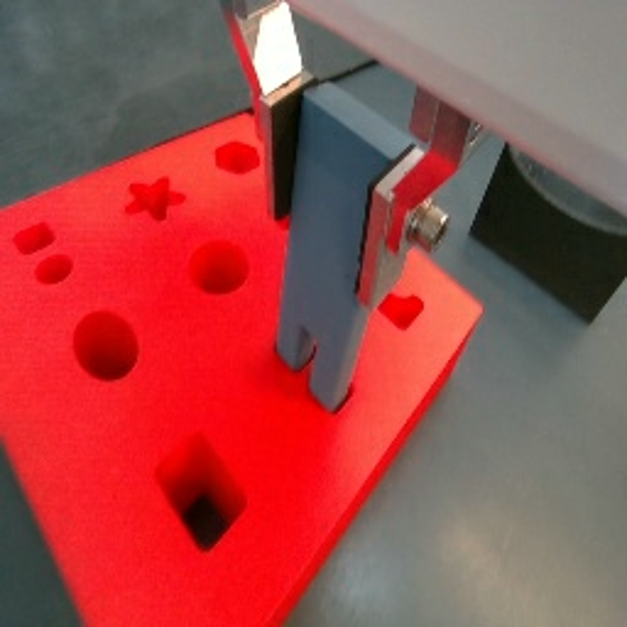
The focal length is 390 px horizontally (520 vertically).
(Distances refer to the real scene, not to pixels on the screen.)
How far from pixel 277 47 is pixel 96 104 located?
10.64 inches

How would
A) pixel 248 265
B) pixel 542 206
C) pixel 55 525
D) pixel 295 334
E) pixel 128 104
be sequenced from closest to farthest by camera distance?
1. pixel 55 525
2. pixel 295 334
3. pixel 248 265
4. pixel 542 206
5. pixel 128 104

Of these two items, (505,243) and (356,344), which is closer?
(356,344)

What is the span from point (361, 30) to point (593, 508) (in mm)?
264

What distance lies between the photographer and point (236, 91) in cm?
41.2

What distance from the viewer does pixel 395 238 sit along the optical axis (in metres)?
0.108

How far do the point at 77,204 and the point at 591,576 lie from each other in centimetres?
34.3

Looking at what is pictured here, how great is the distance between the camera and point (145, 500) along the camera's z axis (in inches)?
5.94

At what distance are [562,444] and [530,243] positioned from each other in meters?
0.140

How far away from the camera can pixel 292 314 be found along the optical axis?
177 millimetres

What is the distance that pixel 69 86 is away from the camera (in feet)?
1.016

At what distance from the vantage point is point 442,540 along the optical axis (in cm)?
21.1

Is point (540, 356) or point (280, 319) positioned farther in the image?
point (540, 356)

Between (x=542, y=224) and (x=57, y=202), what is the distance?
0.365 m

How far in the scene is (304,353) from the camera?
7.57 inches

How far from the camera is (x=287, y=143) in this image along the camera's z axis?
5.38 inches

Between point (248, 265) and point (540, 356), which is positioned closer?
point (248, 265)

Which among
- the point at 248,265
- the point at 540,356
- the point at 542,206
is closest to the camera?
the point at 248,265

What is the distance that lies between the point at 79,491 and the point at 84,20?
306mm

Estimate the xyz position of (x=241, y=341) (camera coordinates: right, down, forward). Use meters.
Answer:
(-0.034, 0.010, 0.200)

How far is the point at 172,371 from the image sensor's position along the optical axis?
184 mm

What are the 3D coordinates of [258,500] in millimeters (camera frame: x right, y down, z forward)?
(-20, 57, 158)

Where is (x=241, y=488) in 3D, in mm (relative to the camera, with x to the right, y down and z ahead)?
(-27, 54, 161)
